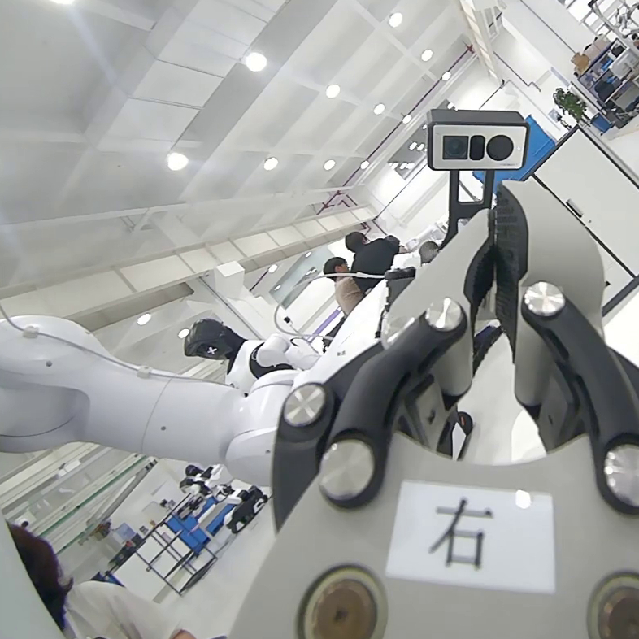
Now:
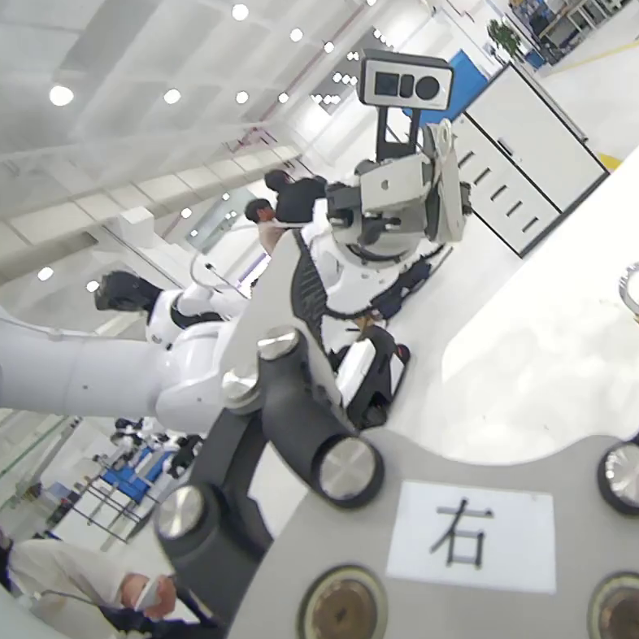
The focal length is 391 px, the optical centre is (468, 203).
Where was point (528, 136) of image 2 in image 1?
[598, 197]
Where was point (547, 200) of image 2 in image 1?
[619, 264]
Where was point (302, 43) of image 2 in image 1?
[384, 116]
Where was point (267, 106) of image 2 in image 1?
[350, 173]
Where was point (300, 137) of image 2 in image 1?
[377, 201]
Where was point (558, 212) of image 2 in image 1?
[632, 277]
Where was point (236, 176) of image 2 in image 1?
[319, 236]
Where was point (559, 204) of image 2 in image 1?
[633, 268]
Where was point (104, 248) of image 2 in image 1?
[198, 298]
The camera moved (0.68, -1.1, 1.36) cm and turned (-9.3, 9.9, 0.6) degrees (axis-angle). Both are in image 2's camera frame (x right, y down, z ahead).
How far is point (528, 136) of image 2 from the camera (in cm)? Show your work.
Same point in image 1: (598, 197)
Lens distortion: small
Without the rotation = (598, 197) rotated by (9.3, -9.9, -0.6) degrees = (527, 133)
Disparity in y = 133 - 136 = -3 px, too small to triangulate
Depth by eye ≈ 214.7 cm
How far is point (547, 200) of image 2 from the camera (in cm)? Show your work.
Same point in image 1: (619, 264)
Lens distortion: small
Without the rotation = (619, 264) rotated by (9.3, -9.9, -0.6) degrees = (544, 197)
Disparity in x = 544 - 547 = -3 px, too small to triangulate
Depth by eye ≈ 223.8 cm
